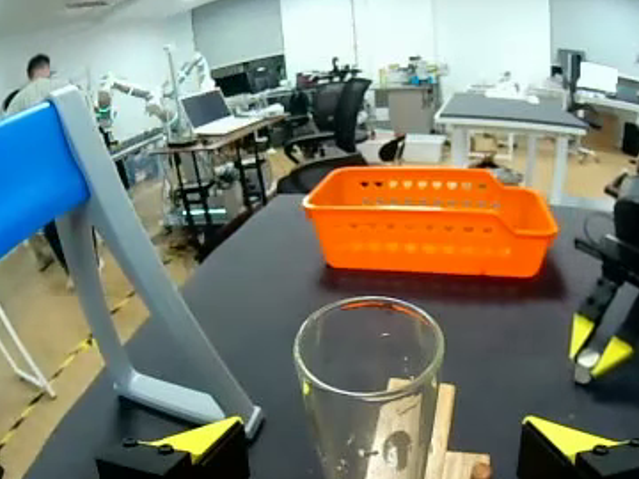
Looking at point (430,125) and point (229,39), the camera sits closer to point (430,125).
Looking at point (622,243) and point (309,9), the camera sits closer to point (622,243).
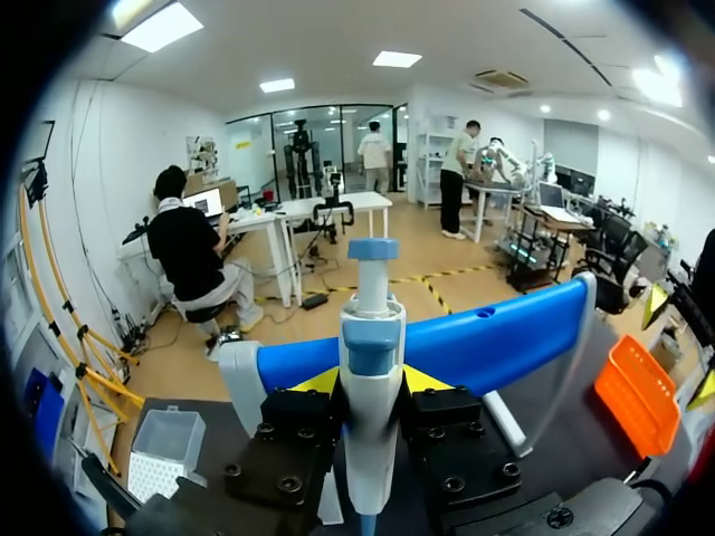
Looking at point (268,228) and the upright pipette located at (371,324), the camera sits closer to the upright pipette located at (371,324).
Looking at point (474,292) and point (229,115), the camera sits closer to point (474,292).
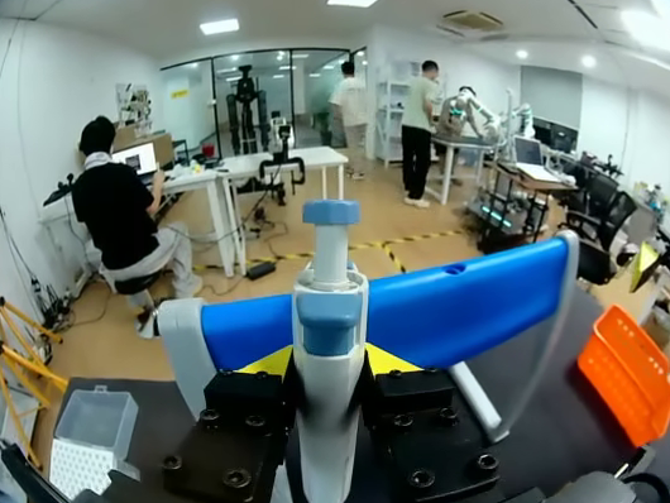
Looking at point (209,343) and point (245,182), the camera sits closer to point (209,343).
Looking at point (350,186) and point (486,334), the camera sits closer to point (486,334).
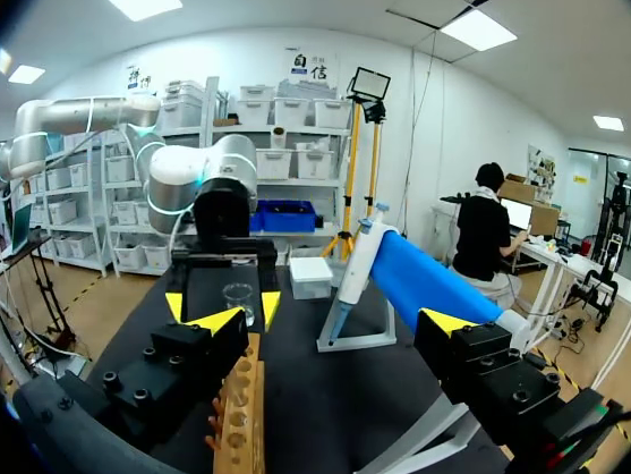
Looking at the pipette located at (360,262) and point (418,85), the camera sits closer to the pipette located at (360,262).
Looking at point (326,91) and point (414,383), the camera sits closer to point (414,383).
